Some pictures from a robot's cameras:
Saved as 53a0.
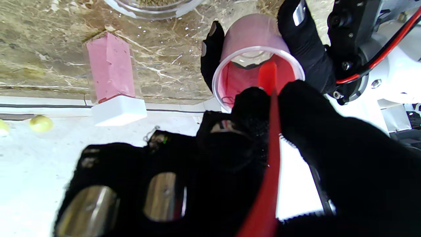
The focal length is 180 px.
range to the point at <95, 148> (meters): 0.068
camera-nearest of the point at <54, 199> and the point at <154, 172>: point at <154, 172>
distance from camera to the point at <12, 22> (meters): 0.212
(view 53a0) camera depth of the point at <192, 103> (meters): 0.884
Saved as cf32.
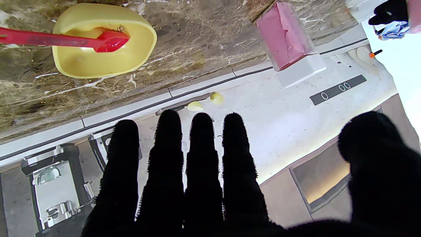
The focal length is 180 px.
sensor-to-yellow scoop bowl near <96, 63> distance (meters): 0.208
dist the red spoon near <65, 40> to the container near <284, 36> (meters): 0.296
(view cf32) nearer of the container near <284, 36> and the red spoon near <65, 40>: red spoon
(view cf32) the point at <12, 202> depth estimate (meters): 0.368
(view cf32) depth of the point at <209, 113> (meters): 0.553
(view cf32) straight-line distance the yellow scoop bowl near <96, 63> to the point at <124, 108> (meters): 0.303
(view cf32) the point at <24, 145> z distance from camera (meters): 0.401
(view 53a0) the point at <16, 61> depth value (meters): 0.282
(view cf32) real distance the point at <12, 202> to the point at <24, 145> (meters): 0.119
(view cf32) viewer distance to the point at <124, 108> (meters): 0.493
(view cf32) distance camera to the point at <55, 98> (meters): 0.290
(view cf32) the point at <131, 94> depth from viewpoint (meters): 0.428
